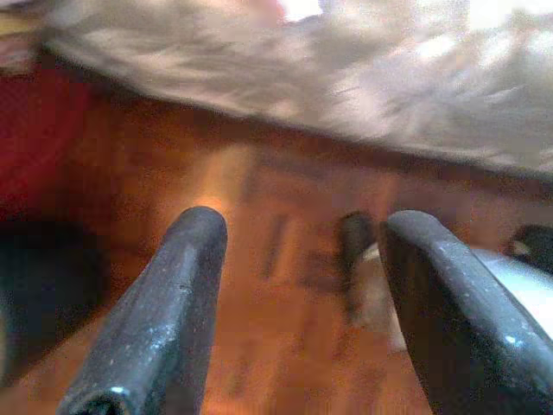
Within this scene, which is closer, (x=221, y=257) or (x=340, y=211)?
(x=221, y=257)

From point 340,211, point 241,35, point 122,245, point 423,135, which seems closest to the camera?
point 241,35

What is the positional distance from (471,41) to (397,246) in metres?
0.220

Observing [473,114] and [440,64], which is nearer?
[440,64]

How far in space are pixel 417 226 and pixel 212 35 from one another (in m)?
0.236

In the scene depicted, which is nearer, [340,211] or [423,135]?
[423,135]

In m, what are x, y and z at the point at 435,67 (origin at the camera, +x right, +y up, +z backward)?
(0.117, 0.106, -0.256)

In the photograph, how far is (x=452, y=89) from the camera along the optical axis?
271 millimetres

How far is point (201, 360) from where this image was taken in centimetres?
6.9

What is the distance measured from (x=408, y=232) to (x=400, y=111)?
0.260 meters

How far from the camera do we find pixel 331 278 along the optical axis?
0.679 meters

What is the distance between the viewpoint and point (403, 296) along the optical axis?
0.088m

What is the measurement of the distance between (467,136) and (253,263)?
0.466 m

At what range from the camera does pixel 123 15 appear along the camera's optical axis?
0.273 m

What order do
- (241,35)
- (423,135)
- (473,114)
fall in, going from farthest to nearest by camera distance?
1. (423,135)
2. (473,114)
3. (241,35)

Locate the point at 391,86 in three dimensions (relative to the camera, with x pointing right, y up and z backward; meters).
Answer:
(0.093, 0.100, -0.281)

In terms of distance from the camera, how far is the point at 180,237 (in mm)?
79

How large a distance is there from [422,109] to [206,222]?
27.4 centimetres

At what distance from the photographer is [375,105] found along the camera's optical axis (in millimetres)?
313

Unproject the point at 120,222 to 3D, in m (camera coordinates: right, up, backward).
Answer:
(-0.372, -0.033, -0.818)

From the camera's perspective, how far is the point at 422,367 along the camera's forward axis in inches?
3.00

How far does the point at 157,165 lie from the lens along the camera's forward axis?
78.0cm

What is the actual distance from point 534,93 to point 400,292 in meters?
0.255
